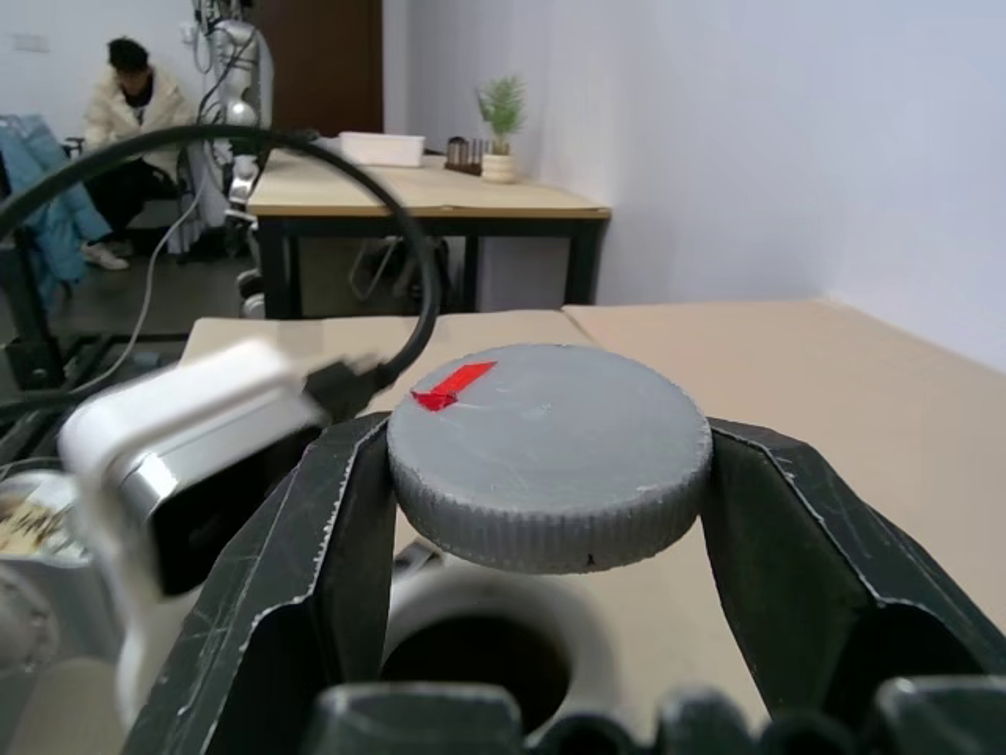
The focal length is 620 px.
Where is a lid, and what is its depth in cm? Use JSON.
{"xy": [549, 453], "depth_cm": 8.6}
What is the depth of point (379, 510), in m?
0.085
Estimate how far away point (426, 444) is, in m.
0.088
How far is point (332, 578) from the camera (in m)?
0.062
